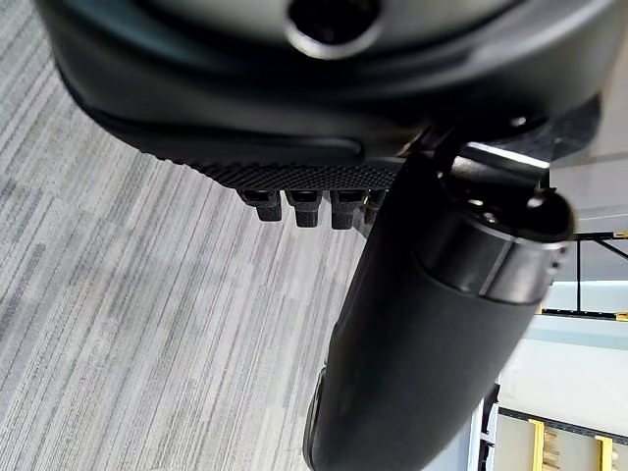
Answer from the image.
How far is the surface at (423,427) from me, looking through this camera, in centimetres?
Around 6.1 cm
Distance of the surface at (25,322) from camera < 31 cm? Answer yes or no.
No
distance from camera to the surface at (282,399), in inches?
Around 35.5 in
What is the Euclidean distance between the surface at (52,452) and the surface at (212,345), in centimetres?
Around 31.4 cm
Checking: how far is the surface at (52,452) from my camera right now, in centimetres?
Around 47.5 cm
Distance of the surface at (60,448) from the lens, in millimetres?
Around 484 mm
